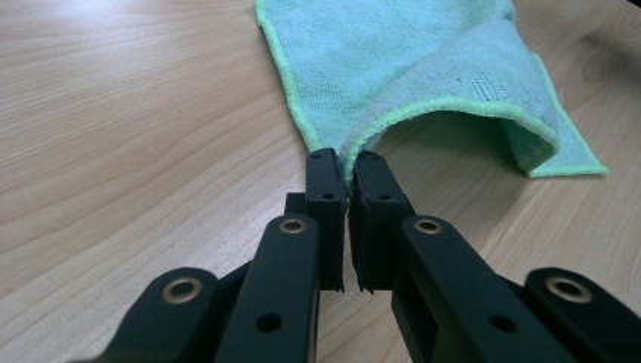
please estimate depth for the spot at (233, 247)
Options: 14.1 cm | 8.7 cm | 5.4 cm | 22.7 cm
14.1 cm
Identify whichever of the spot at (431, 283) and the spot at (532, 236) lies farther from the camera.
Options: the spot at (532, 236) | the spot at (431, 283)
the spot at (532, 236)
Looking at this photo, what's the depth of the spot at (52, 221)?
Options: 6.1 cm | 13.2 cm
13.2 cm
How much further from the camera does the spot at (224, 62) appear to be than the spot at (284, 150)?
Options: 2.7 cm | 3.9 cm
2.7 cm
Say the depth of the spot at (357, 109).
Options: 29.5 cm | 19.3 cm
19.3 cm
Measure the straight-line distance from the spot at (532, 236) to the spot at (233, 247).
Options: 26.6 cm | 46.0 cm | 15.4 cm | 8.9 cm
15.4 cm
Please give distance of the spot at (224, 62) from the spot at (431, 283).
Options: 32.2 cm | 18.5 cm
18.5 cm
